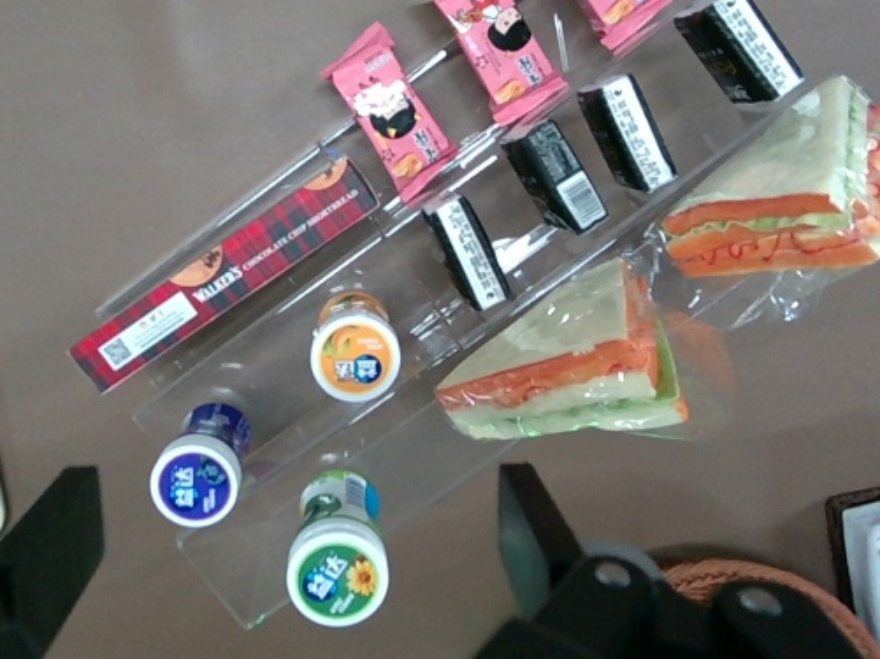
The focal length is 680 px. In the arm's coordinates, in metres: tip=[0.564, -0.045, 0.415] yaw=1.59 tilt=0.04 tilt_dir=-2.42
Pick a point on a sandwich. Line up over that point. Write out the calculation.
Sandwich: pixel (793, 188)
Going straight down, the gripper lands at: (353, 258)
Error right in the picture ≈ 0.224 m
Error up in the picture ≈ 0.056 m
Picture right, in the arm's axes = (cos(yaw), sin(yaw)) = (cos(1.59), sin(1.59)) = (-0.019, 1.000)
Picture up, in the arm's axes = (-sin(yaw), cos(yaw)) = (-1.000, -0.019)
Move = error right × picture right + error up × picture up = 0.224 × (-0.019, 1.000) + 0.056 × (-1.000, -0.019) = (-0.060, 0.223) m
Target = tip + move = (0.564, -0.045) + (-0.060, 0.223) = (0.504, 0.178) m
Distance to move = √((-0.060)² + 0.223²) = 0.231 m
Lined up before the move (within 0.02 m)? 0.231 ≥ 0.02, so no
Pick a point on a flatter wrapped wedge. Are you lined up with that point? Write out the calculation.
Flatter wrapped wedge: pixel (571, 364)
Going straight down, the gripper lands at: (353, 258)
Error right in the picture ≈ 0.118 m
Error up in the picture ≈ -0.033 m
Picture right, in the arm's axes = (cos(yaw), sin(yaw)) = (cos(1.59), sin(1.59)) = (-0.019, 1.000)
Picture up, in the arm's axes = (-sin(yaw), cos(yaw)) = (-1.000, -0.019)
Move = error right × picture right + error up × picture up = 0.118 × (-0.019, 1.000) + (-0.033) × (-1.000, -0.019) = (0.031, 0.119) m
Target = tip + move = (0.564, -0.045) + (0.031, 0.119) = (0.595, 0.074) m
Distance to move = √(0.031² + 0.119²) = 0.123 m
Lined up (within 0.02 m)? 0.123 ≥ 0.02, so no
